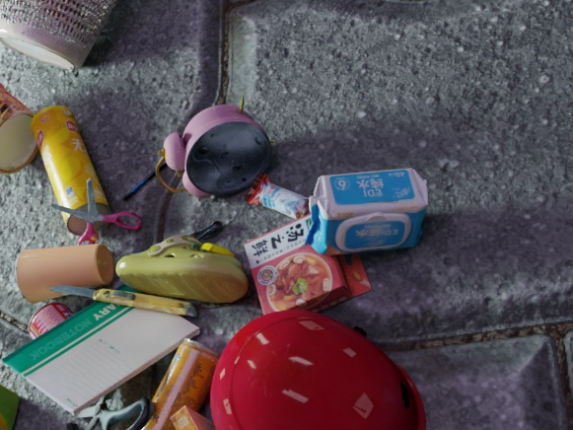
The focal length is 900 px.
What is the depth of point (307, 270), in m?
1.086
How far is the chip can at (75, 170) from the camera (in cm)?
135.2
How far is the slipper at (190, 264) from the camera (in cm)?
117.4
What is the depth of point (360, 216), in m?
1.015
